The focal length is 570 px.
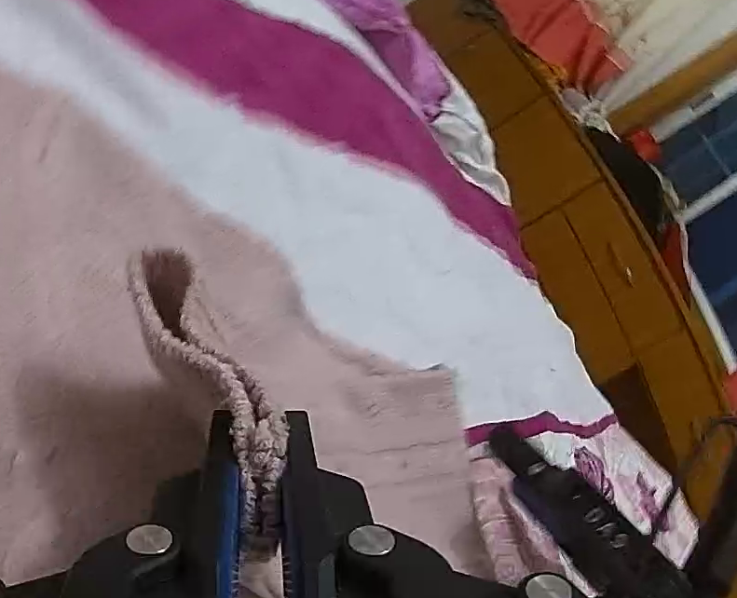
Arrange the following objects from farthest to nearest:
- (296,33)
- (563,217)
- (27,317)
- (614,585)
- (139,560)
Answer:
1. (563,217)
2. (296,33)
3. (614,585)
4. (27,317)
5. (139,560)

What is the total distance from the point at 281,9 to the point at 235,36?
0.119m

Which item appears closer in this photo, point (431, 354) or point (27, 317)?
point (27, 317)

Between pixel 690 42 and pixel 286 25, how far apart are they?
82.05 inches

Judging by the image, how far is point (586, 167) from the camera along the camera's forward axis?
5.418 ft

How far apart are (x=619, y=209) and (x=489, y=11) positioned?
3.054 feet

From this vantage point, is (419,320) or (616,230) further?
(616,230)

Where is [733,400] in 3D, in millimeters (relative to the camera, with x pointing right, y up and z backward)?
(1161, -313, -1520)

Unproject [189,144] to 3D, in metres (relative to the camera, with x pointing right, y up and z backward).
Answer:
(-0.089, 0.079, -0.275)

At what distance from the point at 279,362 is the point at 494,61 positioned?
1.939 meters

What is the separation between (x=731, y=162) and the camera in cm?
189.1

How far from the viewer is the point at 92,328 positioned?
176 millimetres

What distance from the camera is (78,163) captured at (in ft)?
0.663

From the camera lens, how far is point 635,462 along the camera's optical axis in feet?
2.221

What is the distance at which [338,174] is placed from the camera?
15.00 inches

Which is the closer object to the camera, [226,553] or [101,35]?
[226,553]

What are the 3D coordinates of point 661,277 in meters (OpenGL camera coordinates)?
(0.827, 0.054, -1.466)

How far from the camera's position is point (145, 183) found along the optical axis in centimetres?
23.0

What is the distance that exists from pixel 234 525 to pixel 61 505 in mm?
85

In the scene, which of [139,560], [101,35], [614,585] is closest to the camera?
[139,560]

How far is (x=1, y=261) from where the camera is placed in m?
0.156

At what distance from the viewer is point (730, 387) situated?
1.540 meters

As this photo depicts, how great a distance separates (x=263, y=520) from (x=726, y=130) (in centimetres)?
244.1
